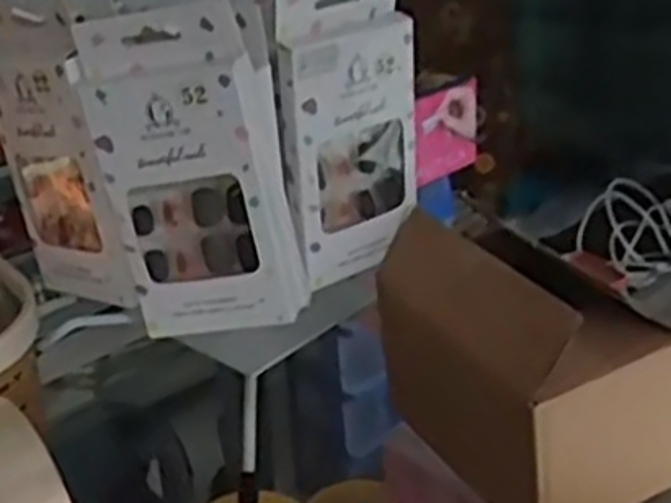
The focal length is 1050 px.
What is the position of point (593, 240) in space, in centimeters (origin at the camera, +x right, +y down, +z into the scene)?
(29.3, -1.2, 120.3)

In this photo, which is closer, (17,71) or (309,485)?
(17,71)

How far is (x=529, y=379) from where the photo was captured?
41.7 cm

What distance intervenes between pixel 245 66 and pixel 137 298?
11.6 centimetres

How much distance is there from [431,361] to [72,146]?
0.623 feet

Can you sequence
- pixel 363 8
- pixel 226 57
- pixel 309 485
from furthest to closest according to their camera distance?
1. pixel 309 485
2. pixel 363 8
3. pixel 226 57

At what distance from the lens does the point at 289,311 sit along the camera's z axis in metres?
0.461

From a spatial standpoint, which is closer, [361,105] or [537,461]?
[537,461]

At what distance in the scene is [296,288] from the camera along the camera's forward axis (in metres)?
0.464

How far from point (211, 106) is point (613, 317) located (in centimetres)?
18.6

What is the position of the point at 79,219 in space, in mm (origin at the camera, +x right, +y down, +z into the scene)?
(-117, -15, 474)

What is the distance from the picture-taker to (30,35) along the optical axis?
1.518 ft

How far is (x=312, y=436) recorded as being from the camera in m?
0.819

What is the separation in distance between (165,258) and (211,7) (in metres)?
0.110

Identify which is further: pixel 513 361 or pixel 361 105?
pixel 361 105

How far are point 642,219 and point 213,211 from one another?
0.842 metres

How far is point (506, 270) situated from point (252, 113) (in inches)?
5.02

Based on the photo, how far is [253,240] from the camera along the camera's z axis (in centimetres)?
44.4

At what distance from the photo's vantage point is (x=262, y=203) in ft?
1.443

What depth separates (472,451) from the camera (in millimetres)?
475

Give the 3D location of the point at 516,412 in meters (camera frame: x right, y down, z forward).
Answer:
(0.074, 0.065, 0.429)

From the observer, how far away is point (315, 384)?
2.610 ft

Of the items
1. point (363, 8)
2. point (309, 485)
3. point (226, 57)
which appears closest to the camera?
point (226, 57)
